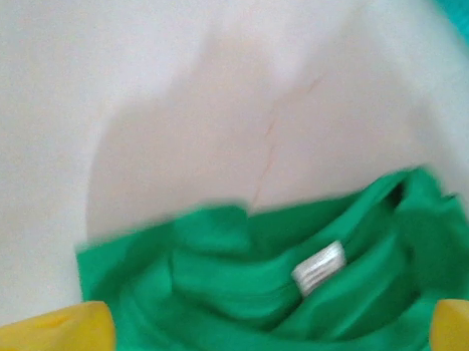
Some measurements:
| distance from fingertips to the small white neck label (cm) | 13.2 |
